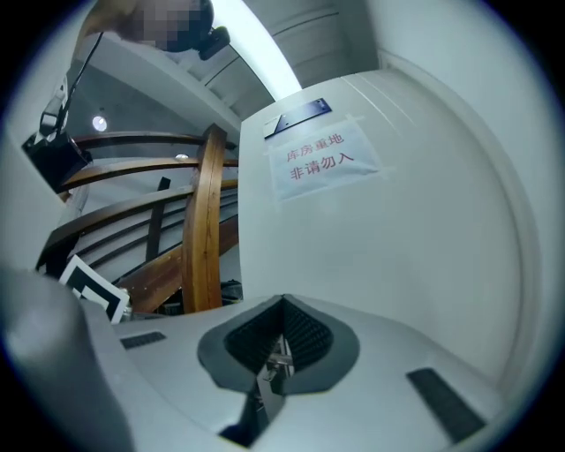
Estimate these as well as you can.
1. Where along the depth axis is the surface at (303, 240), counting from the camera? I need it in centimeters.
32 cm
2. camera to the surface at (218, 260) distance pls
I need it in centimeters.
63 cm
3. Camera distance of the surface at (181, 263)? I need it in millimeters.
566 mm
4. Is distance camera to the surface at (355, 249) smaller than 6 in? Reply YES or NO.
NO
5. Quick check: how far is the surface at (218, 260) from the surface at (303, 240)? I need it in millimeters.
512 mm
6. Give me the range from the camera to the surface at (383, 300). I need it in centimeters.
21 cm
